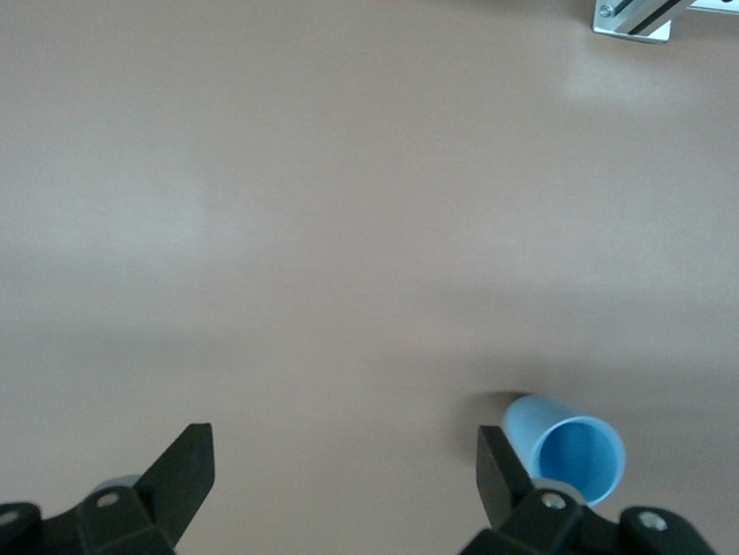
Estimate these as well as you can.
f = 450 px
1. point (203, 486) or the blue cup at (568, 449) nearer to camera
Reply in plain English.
It looks like point (203, 486) is nearer.
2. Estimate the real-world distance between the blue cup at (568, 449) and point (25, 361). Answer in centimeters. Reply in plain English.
approx 53.8 cm
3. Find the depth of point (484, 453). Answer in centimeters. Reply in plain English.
Depth: 13.9 cm.
